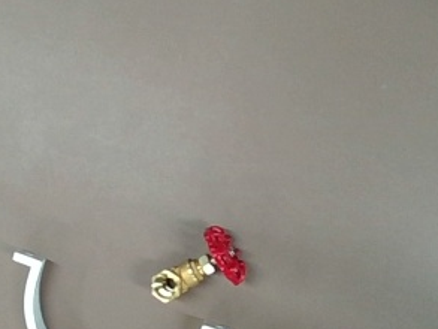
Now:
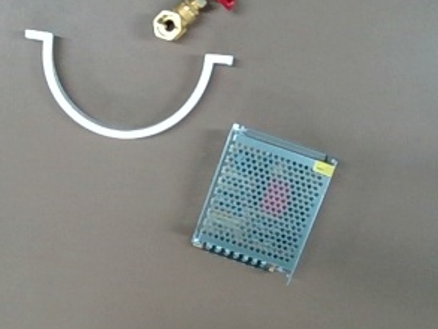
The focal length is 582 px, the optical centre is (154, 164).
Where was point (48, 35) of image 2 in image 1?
[38, 262]
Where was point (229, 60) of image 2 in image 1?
out of view
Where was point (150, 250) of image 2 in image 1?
out of view
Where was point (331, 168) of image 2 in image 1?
out of view
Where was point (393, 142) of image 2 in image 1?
out of view
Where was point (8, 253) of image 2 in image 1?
out of view
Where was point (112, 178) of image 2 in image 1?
out of view
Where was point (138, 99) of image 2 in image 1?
out of view
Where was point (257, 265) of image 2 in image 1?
out of view
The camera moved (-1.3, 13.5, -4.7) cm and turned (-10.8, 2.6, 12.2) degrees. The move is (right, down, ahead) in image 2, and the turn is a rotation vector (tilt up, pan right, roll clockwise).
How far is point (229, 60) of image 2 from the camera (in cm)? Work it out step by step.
Same point in image 1: out of view, so can't triangulate
Depth ≈ 54.4 cm
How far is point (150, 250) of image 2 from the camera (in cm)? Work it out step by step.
Same point in image 1: out of view, so can't triangulate
Depth ≈ 60.1 cm
